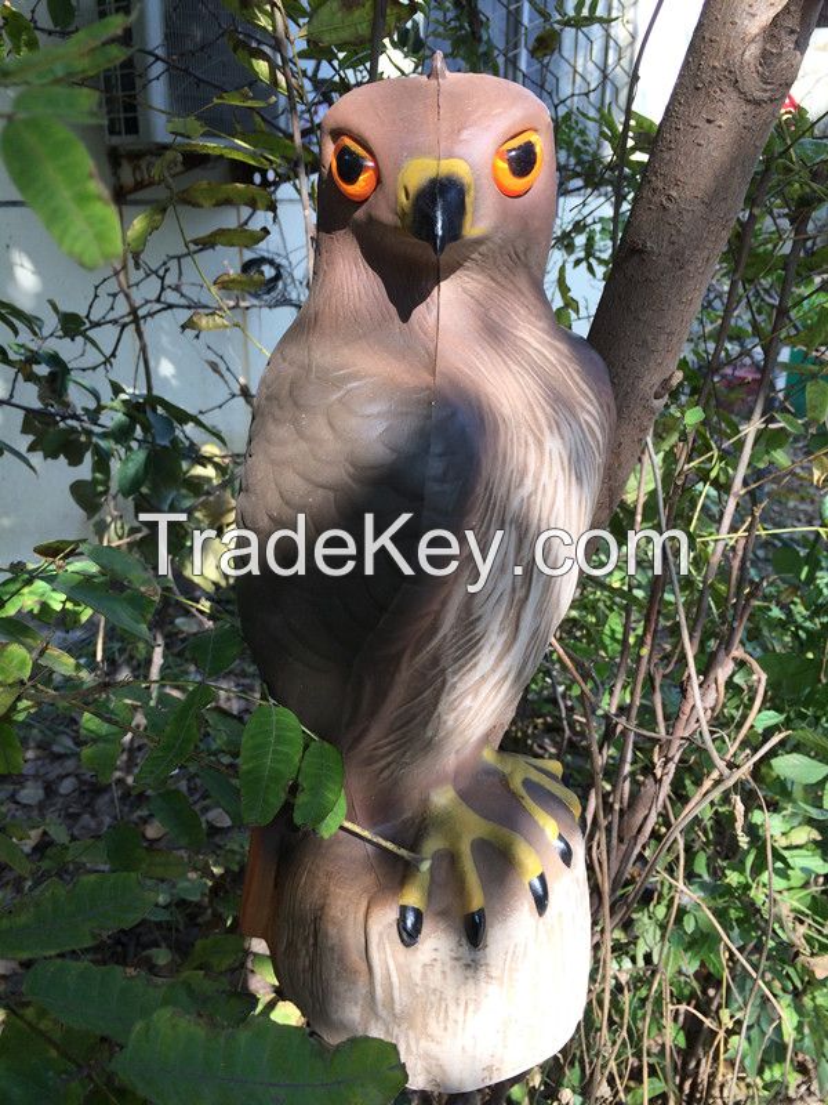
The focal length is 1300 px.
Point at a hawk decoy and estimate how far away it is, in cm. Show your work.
Pixel: (398, 637)
Edge pixels: (425, 1086), (439, 57)
Size in pixels = √((439 - 425)² + (1086 - 57)²) = 1029 px
Physical size ≈ 41.8 cm
Distance = focal length · physical size / size in pixels = 1300 · 41.8 / 1029 = 52.8 cm
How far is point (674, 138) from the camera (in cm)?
56.4
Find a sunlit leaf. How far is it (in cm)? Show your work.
Pixel: (100, 996)
Edge pixels: (24, 986), (196, 1010)
Size in pixels = √((196 - 24)² + (1010 - 986)²) = 174 px
Physical size ≈ 5.5 cm
Distance = focal length · physical size / size in pixels = 1300 · 5.5 / 174 = 41.1 cm
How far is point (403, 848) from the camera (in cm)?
56.3
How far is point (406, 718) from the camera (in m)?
0.543
